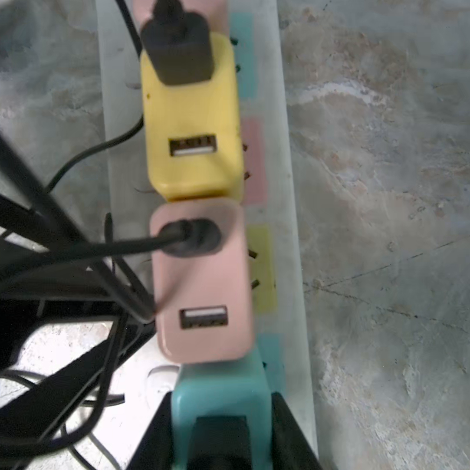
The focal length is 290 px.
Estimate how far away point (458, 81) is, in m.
0.159
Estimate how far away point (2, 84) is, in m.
0.151
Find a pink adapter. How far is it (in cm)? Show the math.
Pixel: (202, 285)
Opposite edges: (153, 284), (249, 277)
Apparent size = √((249 − 153)² + (284 − 277)²) = 96 px
Physical size ≈ 2.5 cm
Depth = focal length × physical size / apparent size = 290 × 2.5 / 96 = 7.6 cm
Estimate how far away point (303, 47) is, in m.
0.158
